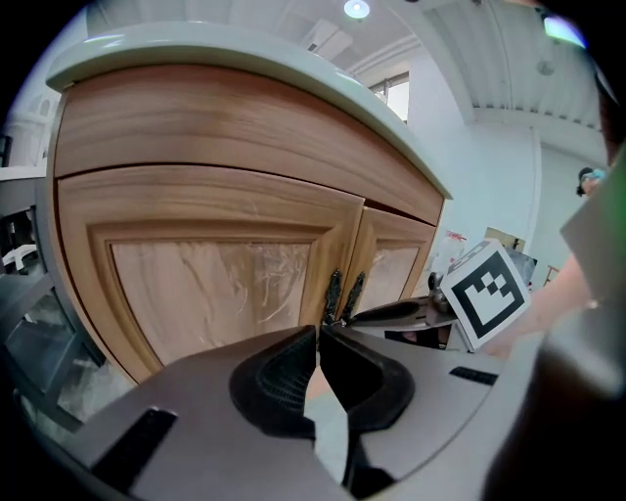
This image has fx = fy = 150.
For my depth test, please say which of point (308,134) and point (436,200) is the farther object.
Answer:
The farther one is point (436,200).
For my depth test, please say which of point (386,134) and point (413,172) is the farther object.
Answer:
The farther one is point (413,172).
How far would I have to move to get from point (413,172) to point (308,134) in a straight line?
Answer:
I get 17.2 cm.
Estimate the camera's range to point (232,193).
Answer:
8.5 cm.
